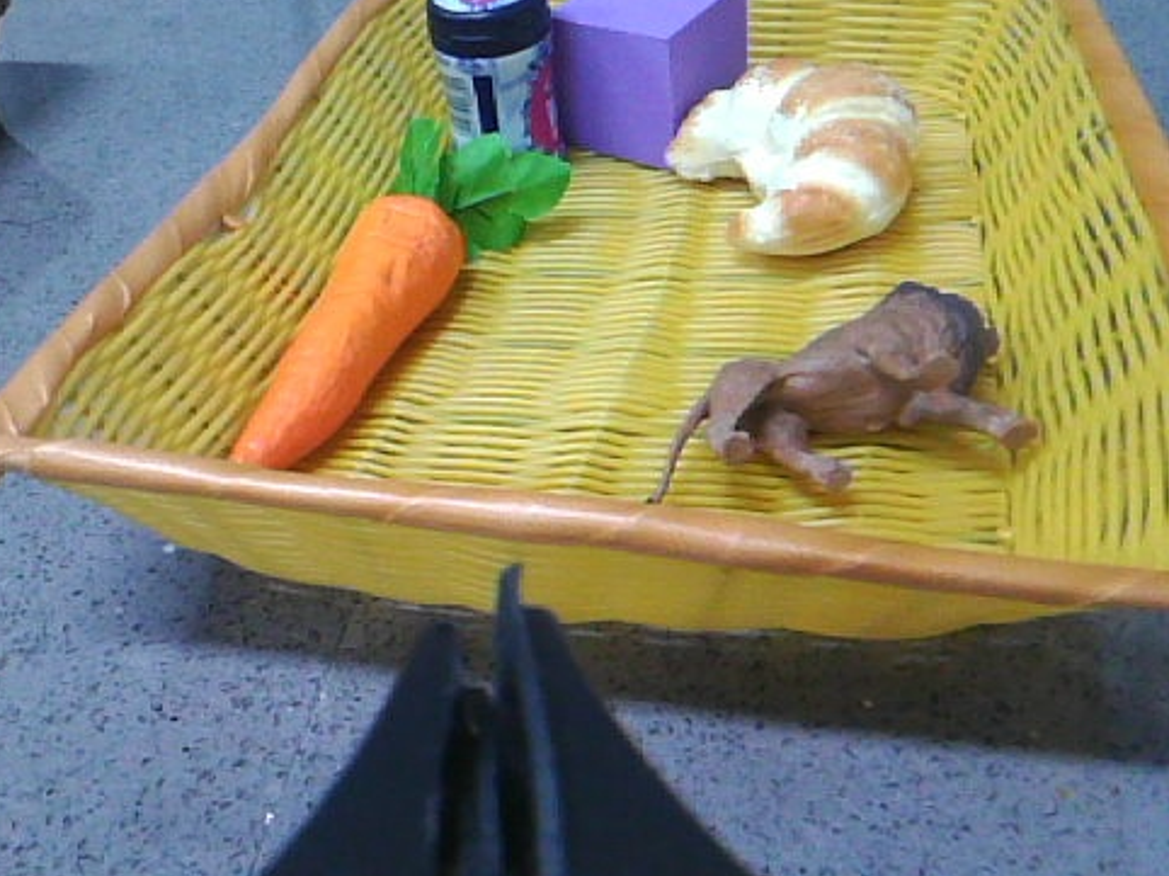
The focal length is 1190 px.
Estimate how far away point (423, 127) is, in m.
0.46
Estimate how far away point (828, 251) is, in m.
0.42
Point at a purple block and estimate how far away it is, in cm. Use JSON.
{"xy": [651, 57], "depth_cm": 46.5}
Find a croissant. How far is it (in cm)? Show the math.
Position in the image: (803, 156)
Opposite edges: (665, 158), (915, 158)
Apparent size = 915 − 665 = 250 px
Real size ≈ 9.4 cm
Depth = focal length × real size / apparent size = 1190 × 9.4 / 250 = 44.7 cm
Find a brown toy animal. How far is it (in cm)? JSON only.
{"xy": [862, 382], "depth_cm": 33.4}
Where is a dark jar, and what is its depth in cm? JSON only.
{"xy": [493, 47], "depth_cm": 45.1}
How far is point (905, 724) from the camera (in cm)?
28.5
